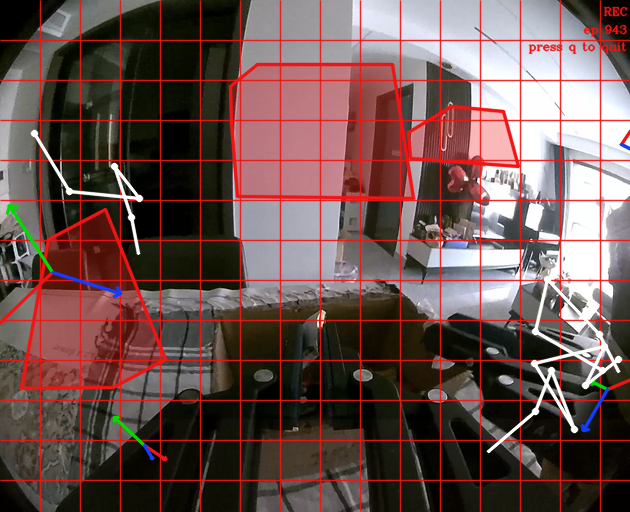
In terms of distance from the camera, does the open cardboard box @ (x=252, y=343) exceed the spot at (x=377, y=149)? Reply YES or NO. NO
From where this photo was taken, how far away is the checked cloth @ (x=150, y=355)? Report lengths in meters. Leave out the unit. 0.3
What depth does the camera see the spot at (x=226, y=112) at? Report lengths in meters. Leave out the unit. 1.0
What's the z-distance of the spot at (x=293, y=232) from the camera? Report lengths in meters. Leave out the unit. 1.3
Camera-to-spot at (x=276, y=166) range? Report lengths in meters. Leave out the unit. 1.2
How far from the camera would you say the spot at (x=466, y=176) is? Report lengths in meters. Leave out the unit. 2.1
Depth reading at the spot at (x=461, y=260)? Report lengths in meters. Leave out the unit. 2.2
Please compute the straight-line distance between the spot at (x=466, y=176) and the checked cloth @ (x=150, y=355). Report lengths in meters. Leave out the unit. 2.8
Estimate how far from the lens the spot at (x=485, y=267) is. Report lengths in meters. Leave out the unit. 2.3
